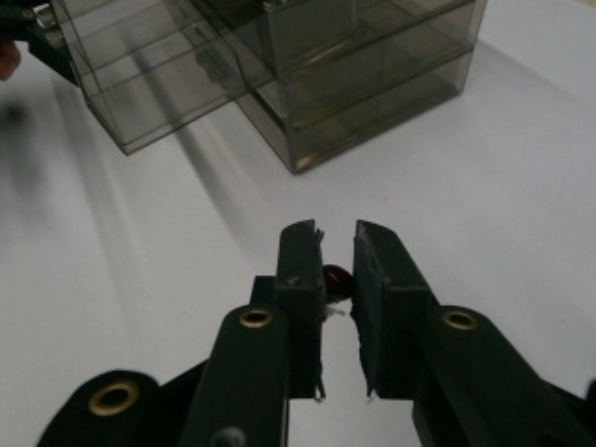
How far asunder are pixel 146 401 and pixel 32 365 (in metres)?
0.19

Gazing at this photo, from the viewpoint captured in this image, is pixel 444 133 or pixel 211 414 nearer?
pixel 211 414

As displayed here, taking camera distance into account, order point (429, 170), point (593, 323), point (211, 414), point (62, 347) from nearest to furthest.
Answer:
point (211, 414), point (593, 323), point (62, 347), point (429, 170)

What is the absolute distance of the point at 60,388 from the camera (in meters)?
0.19

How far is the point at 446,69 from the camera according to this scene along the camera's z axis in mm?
251

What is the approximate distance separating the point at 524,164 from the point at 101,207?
0.26m

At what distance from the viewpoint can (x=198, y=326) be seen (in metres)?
0.20

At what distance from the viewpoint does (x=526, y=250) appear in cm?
20.4

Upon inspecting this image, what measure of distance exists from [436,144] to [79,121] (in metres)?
0.26

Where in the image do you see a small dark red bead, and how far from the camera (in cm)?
[336,276], 10.1 cm

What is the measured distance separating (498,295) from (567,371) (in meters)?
0.04

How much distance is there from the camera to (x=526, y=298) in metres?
0.19

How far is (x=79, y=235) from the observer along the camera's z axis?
0.802ft

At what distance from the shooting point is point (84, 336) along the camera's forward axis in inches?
8.12

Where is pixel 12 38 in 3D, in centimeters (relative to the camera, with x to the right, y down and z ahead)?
(-18.7, -12.1, 26.0)

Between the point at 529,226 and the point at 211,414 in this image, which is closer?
the point at 211,414

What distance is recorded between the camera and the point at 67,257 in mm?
236

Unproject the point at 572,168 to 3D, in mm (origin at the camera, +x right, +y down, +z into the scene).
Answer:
(156, -31, 230)
